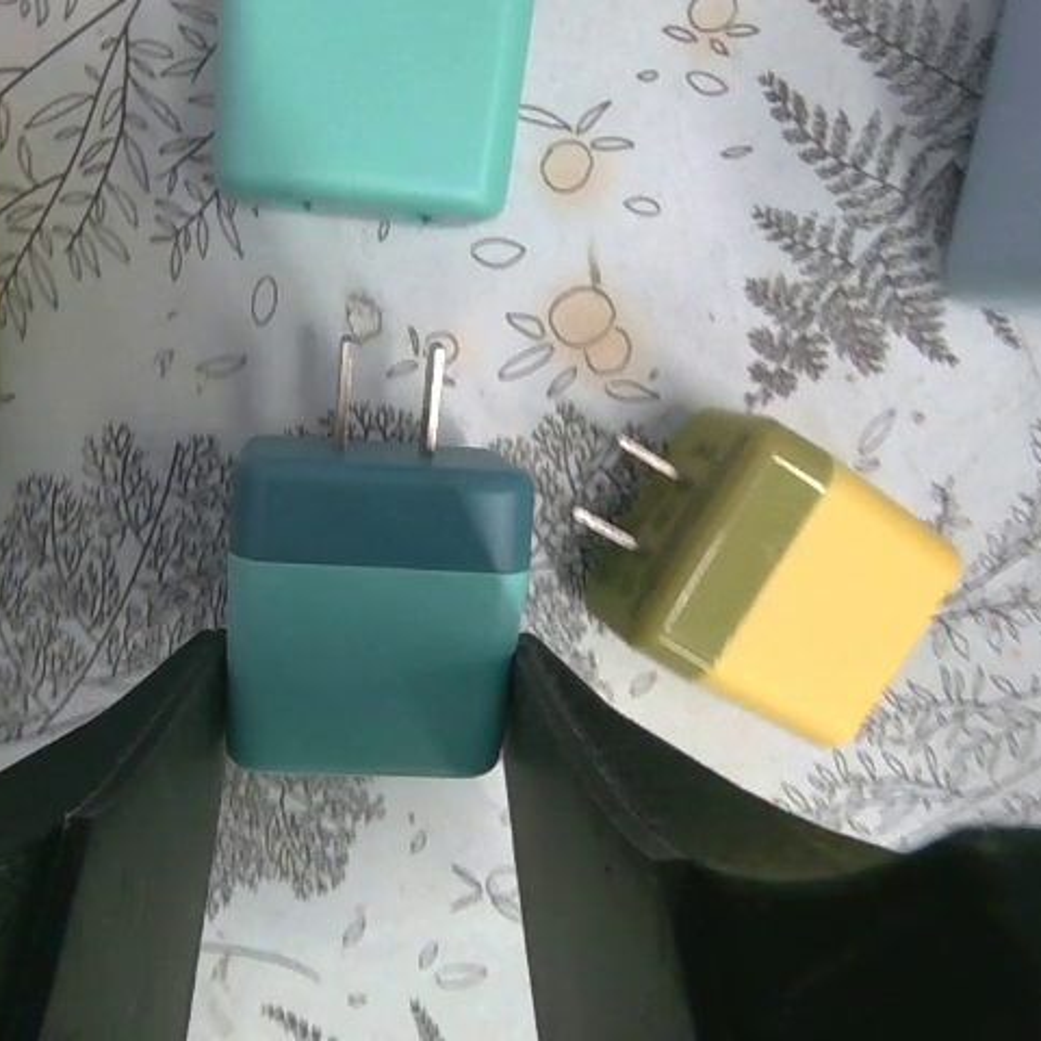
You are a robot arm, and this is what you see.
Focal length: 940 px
Q1. Looking at this image, is the yellow cube-shaped plug at (773,580) placed to the right or the left of the teal block-shaped USB charger plug at (369,85)?
A1. Right.

Q2. Would the yellow cube-shaped plug at (773,580) be too wide for fingers opened to 7.3 cm?
A2. No.

Q3. Judging by the image, which way, down or up, should the yellow cube-shaped plug at (773,580) go to reach the teal block-shaped USB charger plug at (369,85)?
A3. Up.

